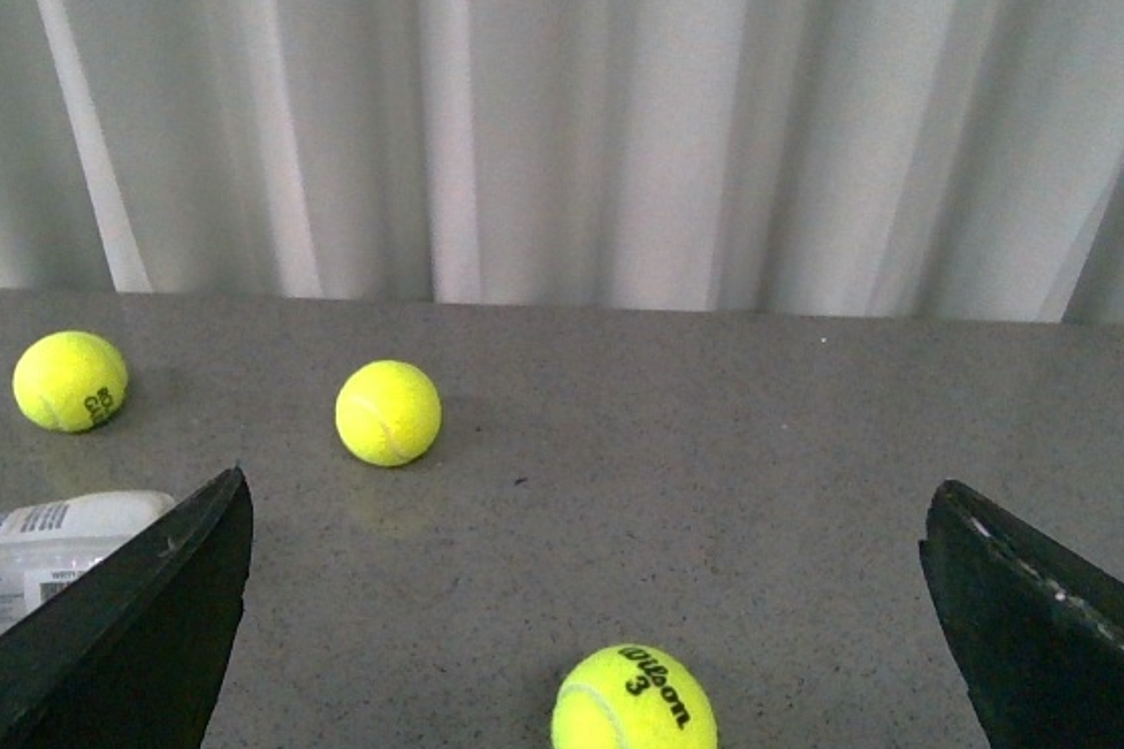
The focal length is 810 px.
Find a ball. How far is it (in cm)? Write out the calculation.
Pixel: (632, 713)
Edge pixels: (553, 718), (713, 718)
Span in pixels = 713 − 553 = 160 px
Real span ≈ 6.4 cm
Distance from the camera = focal length × real span / span in pixels = 810 × 6.4 / 160 = 32.4 cm
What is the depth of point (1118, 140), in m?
0.602
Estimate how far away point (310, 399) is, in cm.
58.6
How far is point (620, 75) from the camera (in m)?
0.625
